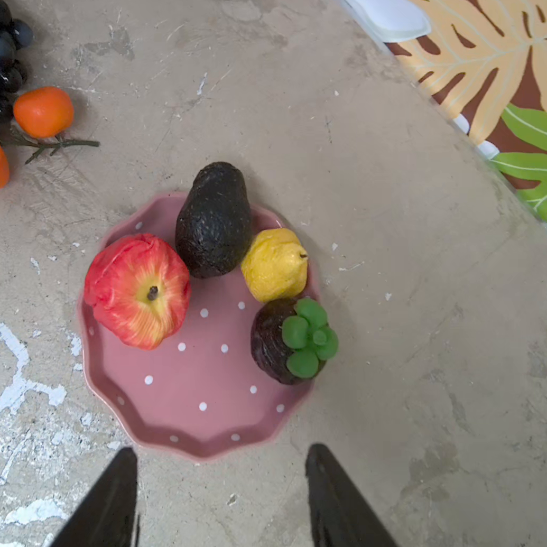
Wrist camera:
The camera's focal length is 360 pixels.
Which way must the camera pan, right or left, for the red apple at pixel (137,290) to leave the frame without ever passing the middle? Right
Printed on a clear overhead transparency and flipped over, which side of the yellow lemon at pixel (275,263) would the red apple at pixel (137,290) show up on, left or right? Right
